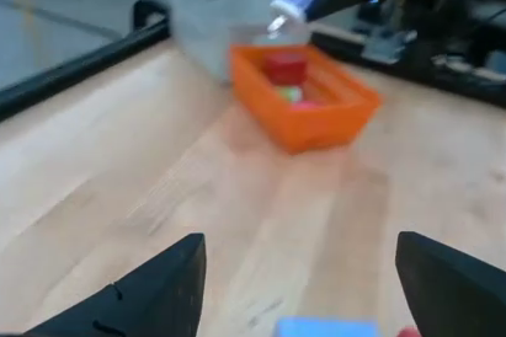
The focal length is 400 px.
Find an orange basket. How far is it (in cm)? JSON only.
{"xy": [321, 127], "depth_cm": 38.6}
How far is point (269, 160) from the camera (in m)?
0.38
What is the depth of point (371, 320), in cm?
25.5
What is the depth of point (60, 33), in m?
2.57
